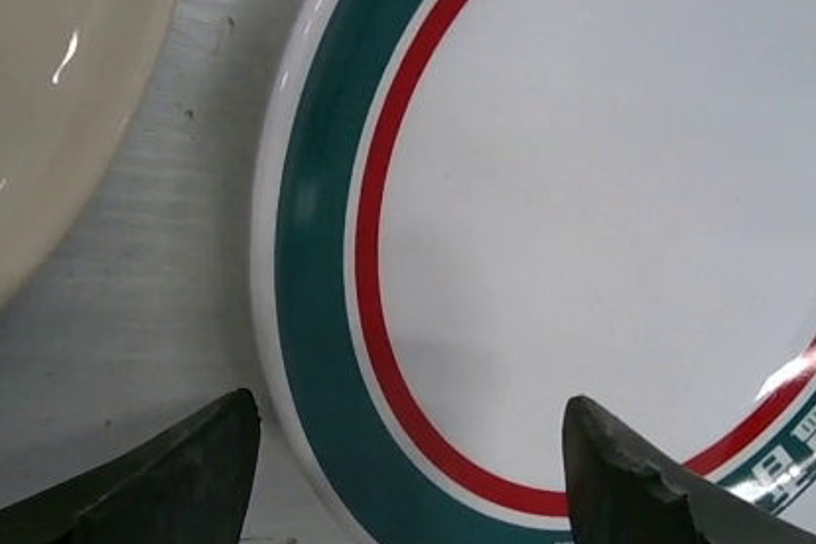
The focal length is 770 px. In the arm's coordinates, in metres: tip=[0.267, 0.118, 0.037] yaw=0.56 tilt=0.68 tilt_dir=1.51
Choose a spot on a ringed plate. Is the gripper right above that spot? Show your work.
Ringed plate: pixel (637, 198)
Where the gripper would land: (378, 383)
Gap right in the image: about 0.075 m
Gap up in the image: about 0.032 m
Image right, in the arm's axes = (cos(yaw), sin(yaw)) = (cos(0.56), sin(0.56)) = (0.847, 0.531)
Image up, in the arm's axes = (-sin(yaw), cos(yaw)) = (-0.531, 0.847)
Move = gap right * image right + gap up * image up = 0.075 * (0.847, 0.531) + 0.032 * (-0.531, 0.847) = (0.047, 0.067) m
Target = tip + move = (0.267, 0.118) + (0.047, 0.067) = (0.314, 0.185) m
Length of the move = sqrt(0.047^2 + 0.067^2) = 0.082 m
Lined up (within 0.02 m)? 0.082 >= 0.02, so no
